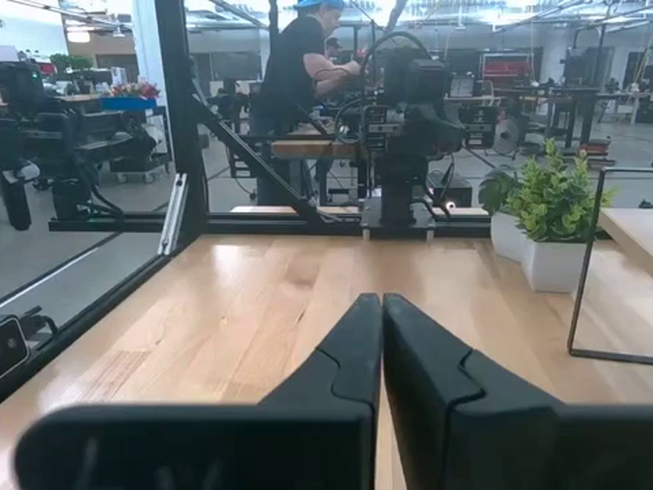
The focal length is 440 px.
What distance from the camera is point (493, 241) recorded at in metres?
0.661

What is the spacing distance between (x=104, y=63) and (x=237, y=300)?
474.0 centimetres

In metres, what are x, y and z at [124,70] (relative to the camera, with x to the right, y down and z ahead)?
(-2.018, -1.748, 4.471)

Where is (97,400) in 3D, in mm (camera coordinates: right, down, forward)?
(-192, 131, 375)

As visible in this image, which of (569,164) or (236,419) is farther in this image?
(569,164)

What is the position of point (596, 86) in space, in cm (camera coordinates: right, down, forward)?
(229.7, -134.7, 364.7)

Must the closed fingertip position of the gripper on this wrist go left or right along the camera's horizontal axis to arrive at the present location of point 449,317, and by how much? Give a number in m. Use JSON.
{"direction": "right", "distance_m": 0.122}

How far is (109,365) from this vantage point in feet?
1.383

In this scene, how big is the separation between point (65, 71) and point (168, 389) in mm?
4883

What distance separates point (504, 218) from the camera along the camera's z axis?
622 mm

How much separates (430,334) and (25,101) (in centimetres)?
92.3

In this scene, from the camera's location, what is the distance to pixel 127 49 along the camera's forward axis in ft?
14.507

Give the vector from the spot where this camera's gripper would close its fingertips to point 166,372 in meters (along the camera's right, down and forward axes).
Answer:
(-0.160, 0.098, 0.300)

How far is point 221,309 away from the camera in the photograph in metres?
0.520

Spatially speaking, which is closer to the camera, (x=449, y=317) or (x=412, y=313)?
(x=412, y=313)

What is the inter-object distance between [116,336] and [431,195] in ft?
1.706

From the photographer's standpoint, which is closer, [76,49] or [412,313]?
[412,313]

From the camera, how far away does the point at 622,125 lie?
369.0 cm

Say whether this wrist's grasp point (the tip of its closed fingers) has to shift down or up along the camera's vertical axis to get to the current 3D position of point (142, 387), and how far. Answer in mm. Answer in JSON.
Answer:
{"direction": "down", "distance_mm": 106}

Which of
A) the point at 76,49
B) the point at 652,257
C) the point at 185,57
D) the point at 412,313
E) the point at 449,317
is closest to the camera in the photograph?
the point at 412,313

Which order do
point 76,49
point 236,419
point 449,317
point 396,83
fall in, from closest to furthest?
1. point 236,419
2. point 449,317
3. point 396,83
4. point 76,49

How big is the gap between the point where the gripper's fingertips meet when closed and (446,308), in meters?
0.421

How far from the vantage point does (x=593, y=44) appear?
3577 millimetres

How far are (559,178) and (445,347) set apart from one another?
0.500 meters

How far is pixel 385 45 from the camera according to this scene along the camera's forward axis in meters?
0.633

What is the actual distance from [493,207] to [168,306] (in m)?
0.463

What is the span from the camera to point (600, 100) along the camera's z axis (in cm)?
366.7
